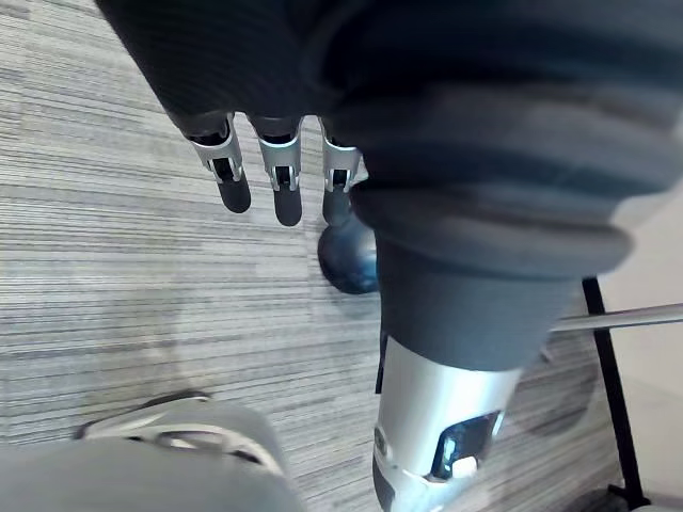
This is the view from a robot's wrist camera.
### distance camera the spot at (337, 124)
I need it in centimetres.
7 cm.

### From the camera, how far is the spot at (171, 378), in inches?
20 in.

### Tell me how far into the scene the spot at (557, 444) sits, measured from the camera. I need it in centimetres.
97 cm.

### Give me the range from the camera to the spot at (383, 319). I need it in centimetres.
8 cm.

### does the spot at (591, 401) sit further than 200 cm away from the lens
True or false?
False.

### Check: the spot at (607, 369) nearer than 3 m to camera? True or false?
True.

